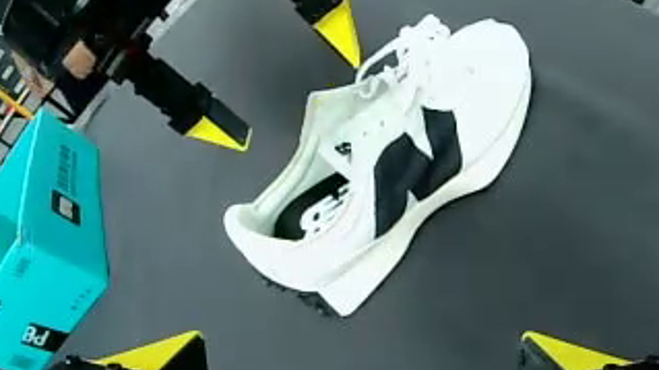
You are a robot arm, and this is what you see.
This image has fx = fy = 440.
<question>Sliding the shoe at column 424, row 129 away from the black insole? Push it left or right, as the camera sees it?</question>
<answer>right</answer>
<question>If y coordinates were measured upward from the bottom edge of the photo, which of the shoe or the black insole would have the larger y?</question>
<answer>the shoe</answer>
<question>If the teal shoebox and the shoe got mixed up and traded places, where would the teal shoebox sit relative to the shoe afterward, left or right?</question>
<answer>right</answer>
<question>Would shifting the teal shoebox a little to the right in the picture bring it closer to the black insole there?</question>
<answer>yes</answer>
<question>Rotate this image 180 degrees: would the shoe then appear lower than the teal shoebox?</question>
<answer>yes</answer>
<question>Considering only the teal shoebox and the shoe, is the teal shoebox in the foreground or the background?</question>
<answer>the background</answer>
